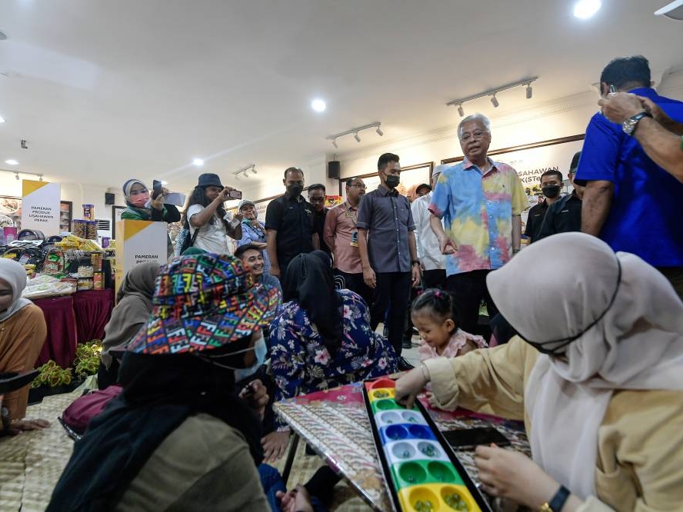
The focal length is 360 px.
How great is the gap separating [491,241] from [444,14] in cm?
219

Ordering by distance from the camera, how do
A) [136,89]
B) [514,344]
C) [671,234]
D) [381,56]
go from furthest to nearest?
1. [136,89]
2. [381,56]
3. [671,234]
4. [514,344]

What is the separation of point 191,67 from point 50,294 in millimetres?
2600

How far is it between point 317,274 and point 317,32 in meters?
2.58

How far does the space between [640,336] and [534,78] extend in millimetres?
4347

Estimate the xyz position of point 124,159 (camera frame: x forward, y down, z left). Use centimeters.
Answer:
(767, -203, 455)

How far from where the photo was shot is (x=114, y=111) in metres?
5.11

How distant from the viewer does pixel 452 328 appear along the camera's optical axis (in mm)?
1780

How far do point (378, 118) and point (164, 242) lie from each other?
3.54 meters

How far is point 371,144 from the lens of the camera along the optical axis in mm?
6422

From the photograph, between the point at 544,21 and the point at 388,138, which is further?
the point at 388,138

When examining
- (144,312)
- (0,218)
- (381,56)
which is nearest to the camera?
(144,312)

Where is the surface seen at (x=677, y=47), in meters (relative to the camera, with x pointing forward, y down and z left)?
(3.29, -1.99, -3.21)

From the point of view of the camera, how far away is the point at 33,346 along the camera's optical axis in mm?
2189

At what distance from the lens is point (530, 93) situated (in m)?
4.04

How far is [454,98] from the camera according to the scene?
4549 mm

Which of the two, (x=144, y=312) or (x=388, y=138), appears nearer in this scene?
(x=144, y=312)

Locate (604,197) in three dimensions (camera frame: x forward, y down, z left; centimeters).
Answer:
(129, -22, -98)

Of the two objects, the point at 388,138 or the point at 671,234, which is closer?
the point at 671,234

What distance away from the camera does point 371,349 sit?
1798 mm

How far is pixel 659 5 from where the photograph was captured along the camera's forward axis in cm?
273

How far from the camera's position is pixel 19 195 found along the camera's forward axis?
9.63 metres

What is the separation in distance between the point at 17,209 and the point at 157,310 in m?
11.7
